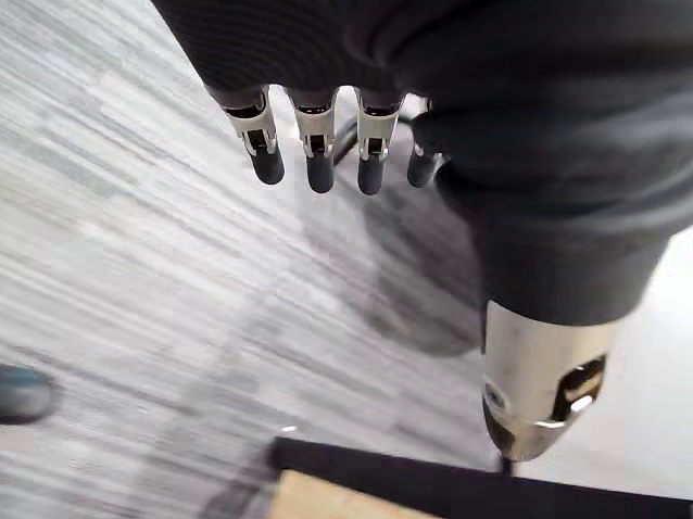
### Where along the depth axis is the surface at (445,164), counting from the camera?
approx. 75 millimetres

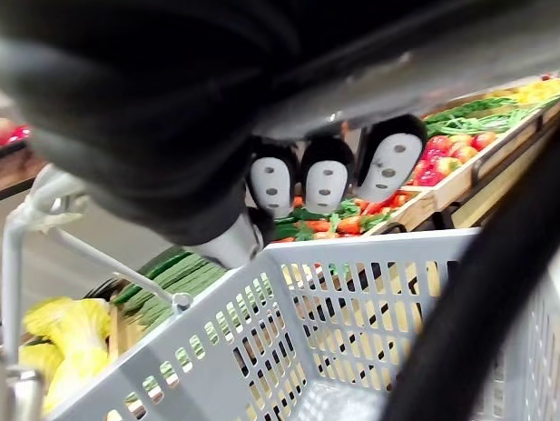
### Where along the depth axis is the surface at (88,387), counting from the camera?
approx. 191 millimetres

